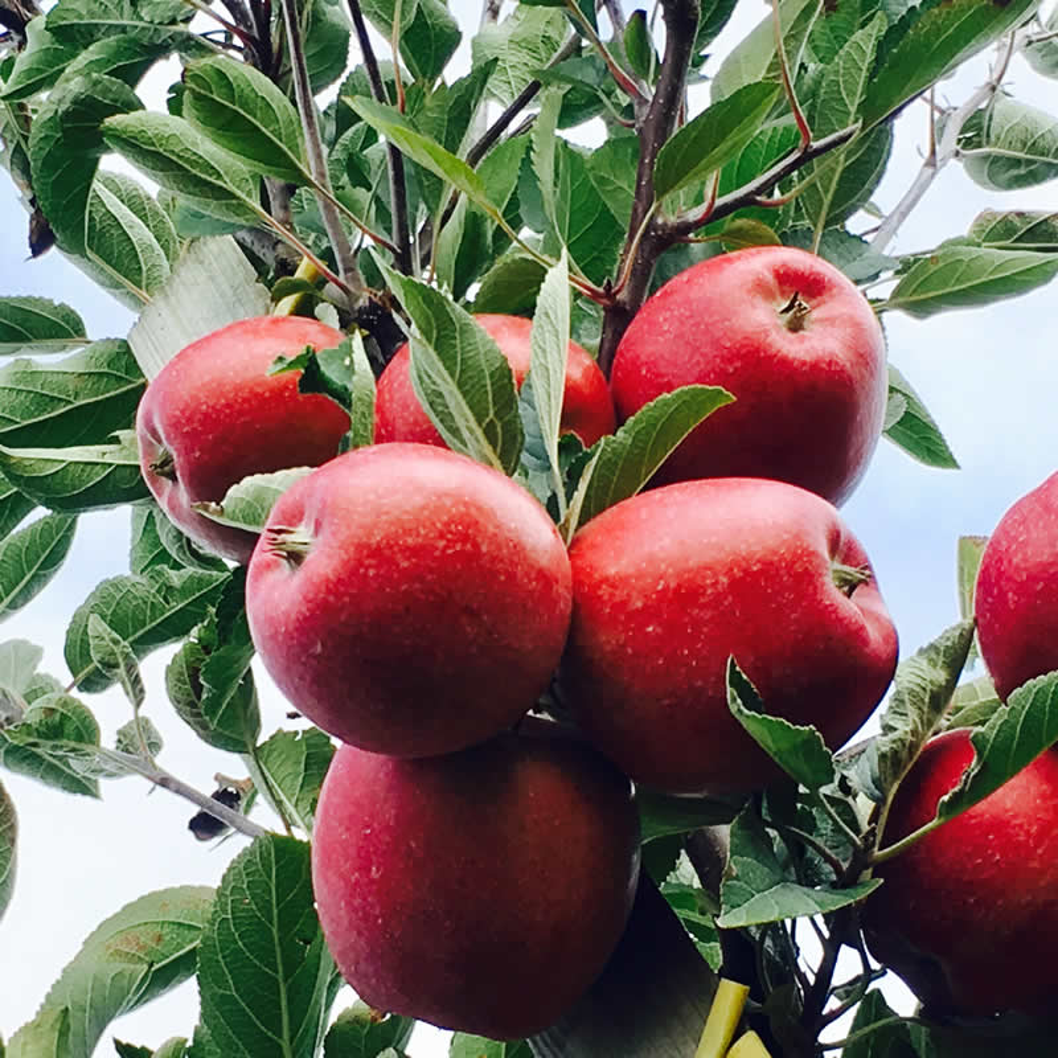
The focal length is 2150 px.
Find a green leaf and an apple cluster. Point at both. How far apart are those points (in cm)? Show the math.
Green leaf: pixel (550, 357), depth ≈ 50.5 cm
Apple cluster: pixel (529, 612), depth ≈ 45.2 cm
Difference in the image plane ≈ 5.8 cm
Depth difference = 50.5 − 45.2 = 5.3 cm
Distance = √(difference in the image plane² + depth difference²) = √(5.8² + 5.3²) = 7.9 cm
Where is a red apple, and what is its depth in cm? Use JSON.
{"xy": [716, 612], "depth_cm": 46.1}
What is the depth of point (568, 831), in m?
0.469
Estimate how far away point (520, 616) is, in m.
0.450
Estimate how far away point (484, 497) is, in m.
0.457
